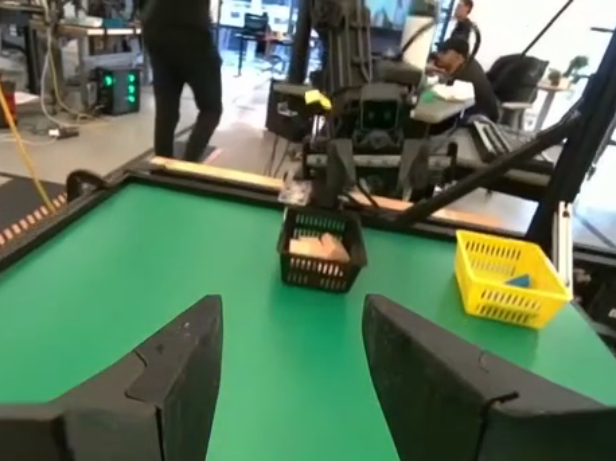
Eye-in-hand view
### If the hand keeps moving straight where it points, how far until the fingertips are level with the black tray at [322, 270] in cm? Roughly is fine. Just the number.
40

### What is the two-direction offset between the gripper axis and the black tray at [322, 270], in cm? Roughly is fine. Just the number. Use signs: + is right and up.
(7, -16)

